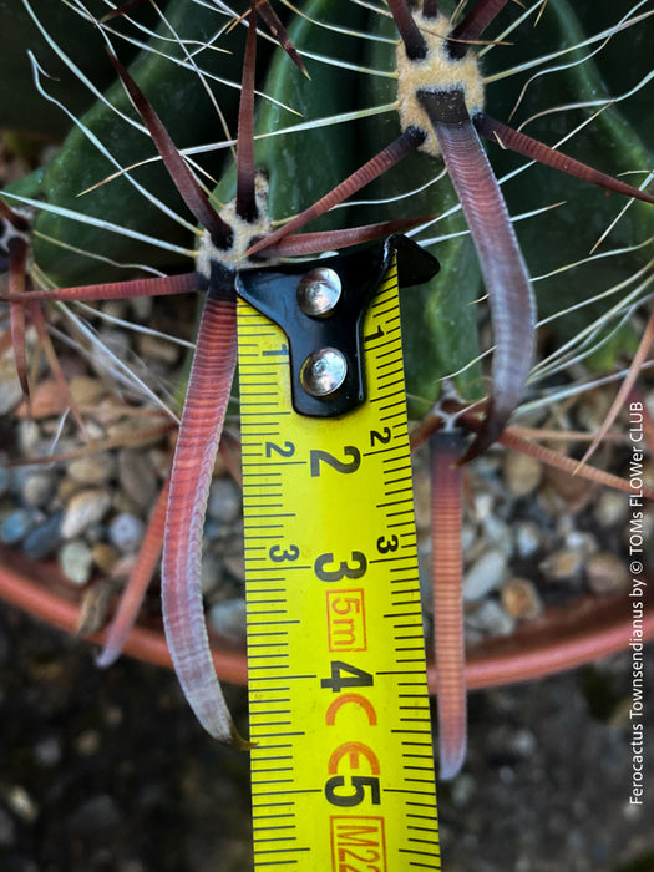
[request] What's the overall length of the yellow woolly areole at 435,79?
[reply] 1.2 centimeters
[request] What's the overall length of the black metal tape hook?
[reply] 1.9 centimeters
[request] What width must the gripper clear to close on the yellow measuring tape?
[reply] 1.6 centimeters
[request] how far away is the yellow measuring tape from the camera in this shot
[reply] 11.3 centimeters
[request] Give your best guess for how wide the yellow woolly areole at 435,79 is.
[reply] 0.8 centimeters
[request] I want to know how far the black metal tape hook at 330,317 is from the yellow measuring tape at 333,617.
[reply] 2.8 centimeters
